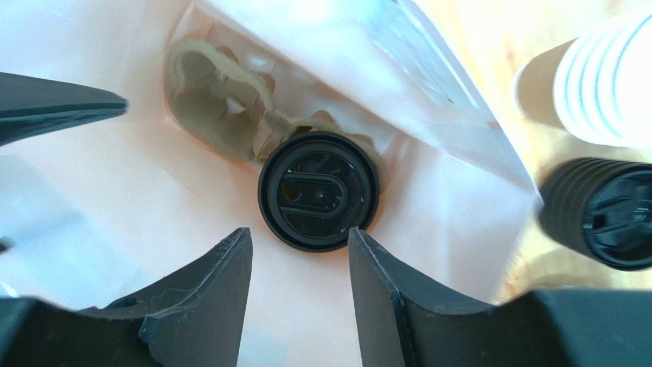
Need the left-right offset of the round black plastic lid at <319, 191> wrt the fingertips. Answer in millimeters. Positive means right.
+14
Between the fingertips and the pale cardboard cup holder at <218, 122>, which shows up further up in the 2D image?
the pale cardboard cup holder at <218, 122>
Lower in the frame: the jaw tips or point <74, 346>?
point <74, 346>
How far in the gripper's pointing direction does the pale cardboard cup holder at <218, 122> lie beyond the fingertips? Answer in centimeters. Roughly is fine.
18
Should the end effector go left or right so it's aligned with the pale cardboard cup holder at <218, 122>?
left
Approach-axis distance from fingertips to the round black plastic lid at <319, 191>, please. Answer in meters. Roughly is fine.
0.08
